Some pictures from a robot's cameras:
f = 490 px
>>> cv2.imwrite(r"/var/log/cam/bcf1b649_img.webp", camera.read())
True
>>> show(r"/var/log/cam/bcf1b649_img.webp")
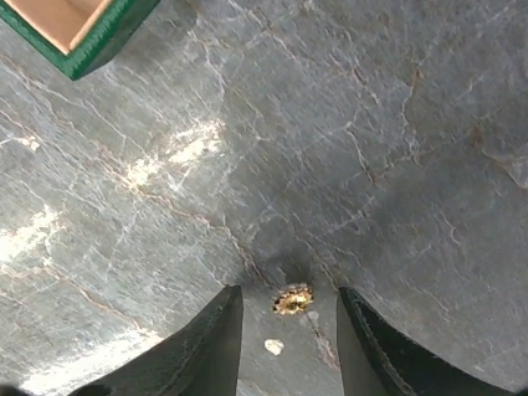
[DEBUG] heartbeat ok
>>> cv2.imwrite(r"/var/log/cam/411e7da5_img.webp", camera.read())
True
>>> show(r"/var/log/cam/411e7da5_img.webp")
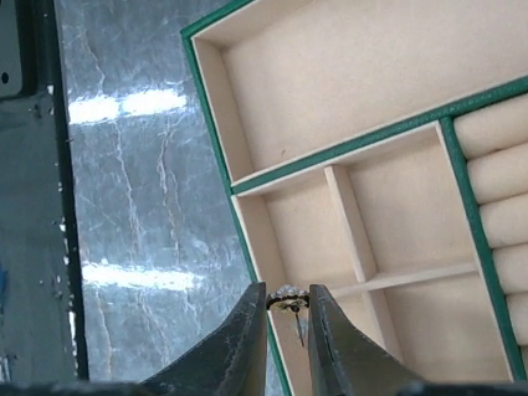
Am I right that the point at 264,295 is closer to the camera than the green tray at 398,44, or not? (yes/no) yes
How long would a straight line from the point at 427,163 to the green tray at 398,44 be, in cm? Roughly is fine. 4
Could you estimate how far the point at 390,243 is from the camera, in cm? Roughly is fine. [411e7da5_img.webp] 18
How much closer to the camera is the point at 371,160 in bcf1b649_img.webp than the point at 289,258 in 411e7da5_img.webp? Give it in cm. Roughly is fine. 7
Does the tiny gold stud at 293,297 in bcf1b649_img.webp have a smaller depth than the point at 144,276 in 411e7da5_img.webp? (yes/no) yes
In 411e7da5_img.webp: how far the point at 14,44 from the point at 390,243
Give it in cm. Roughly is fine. 23
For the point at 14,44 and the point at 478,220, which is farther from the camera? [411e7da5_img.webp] point at 14,44
